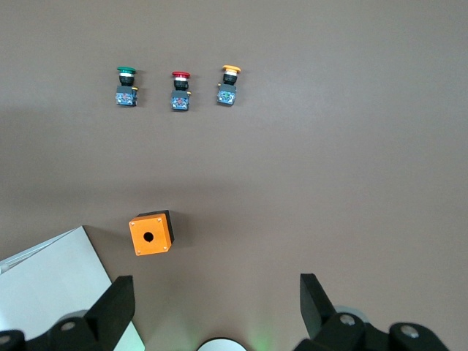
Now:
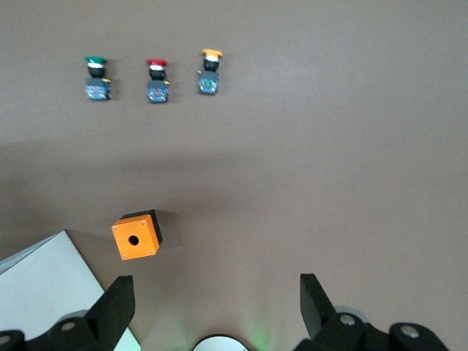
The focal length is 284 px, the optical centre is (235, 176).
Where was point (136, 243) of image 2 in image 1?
[150, 239]
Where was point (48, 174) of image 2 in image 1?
[72, 171]
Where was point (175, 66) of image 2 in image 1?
[198, 79]
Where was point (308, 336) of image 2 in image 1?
on the gripper
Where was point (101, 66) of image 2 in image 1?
[130, 75]
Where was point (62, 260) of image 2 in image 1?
[79, 253]
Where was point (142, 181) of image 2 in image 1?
[159, 182]
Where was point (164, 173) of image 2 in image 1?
[180, 176]
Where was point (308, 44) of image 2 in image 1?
[318, 65]
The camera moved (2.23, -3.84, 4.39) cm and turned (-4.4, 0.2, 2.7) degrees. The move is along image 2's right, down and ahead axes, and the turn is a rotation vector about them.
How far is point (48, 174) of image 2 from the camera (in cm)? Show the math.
In image 1: (72, 171)
Lens distortion: small
Corrected for the turn = (72, 171) rotated by (4.4, -0.2, -2.7) degrees = (70, 157)
Disparity in x = 70 - 48 = 22 px
Pixels from centre = 70 - 235 = -165 px
Depth = (focal length × move right - pixels from centre × move ahead) / disparity = (284 × 2.23 - (-165) × 4.39) / 22 = (633.32 - (-724.35)) / 22 = 1357.67 / 22 = 61.7 cm
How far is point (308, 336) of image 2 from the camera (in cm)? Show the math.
In image 1: it moves with the camera, so can't triangulate
Estimated depth ≈ 70.3 cm
